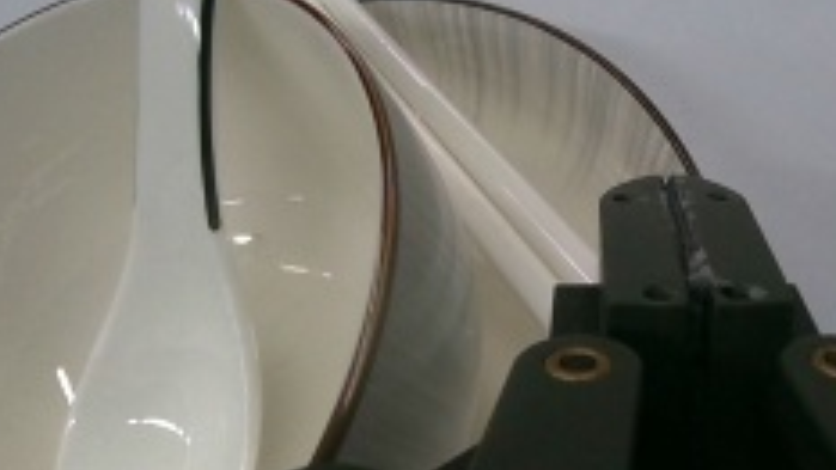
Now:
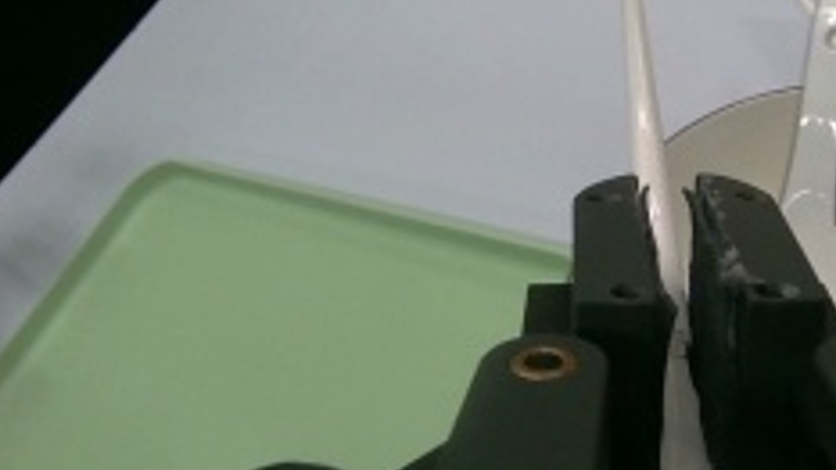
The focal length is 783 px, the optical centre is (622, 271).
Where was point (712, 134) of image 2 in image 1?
[24, 58]
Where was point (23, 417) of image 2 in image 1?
out of view
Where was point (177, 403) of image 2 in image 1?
out of view
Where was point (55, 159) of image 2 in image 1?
out of view
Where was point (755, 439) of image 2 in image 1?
on the gripper
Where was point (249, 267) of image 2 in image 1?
out of view
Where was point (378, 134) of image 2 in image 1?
out of view
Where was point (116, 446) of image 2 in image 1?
out of view
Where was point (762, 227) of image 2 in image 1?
on the gripper
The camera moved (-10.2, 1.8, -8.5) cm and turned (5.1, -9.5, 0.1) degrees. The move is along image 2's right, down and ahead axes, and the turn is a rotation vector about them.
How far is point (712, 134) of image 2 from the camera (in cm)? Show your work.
Match in image 1: (24, 58)
Lens distortion: small
Corrected for the turn = (24, 58) rotated by (-5.1, 9.5, -0.1) degrees = (216, 150)
Shift in x = 216 - 712 = -496 px
Pixels from centre = 216 - 622 = -406 px
Depth = (focal length * move right - pixels from centre * move ahead) / shift = (783 * (-10.2) - (-406) * (-8.5)) / (-496) = (-7986.6 - 3451) / (-496) = -11437.6 / (-496) = 23.1 cm
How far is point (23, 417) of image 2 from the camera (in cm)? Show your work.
Match in image 1: out of view, so can't triangulate
Depth: about 42.9 cm
